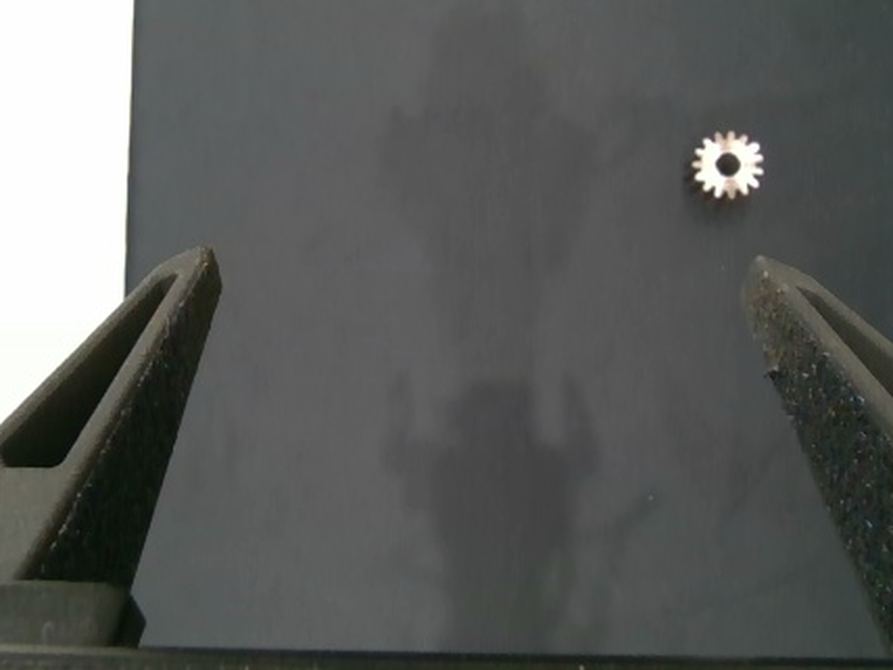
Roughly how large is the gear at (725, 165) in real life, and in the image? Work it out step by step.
Real size ≈ 3.8 cm
Edges: (693, 165), (758, 165)
Apparent size = 758 - 693 = 65 px
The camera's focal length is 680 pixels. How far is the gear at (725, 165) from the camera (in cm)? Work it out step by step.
Distance from the camera = focal length × real size / apparent size = 680 × 3.8 / 65 = 39.8 cm
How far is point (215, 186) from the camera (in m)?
0.47
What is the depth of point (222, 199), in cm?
46.5
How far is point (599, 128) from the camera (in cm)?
44.4
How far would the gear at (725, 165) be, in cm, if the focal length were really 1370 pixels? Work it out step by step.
Distance from the camera = focal length × real size / apparent size = 1370 × 3.8 / 65 = 80.1 cm
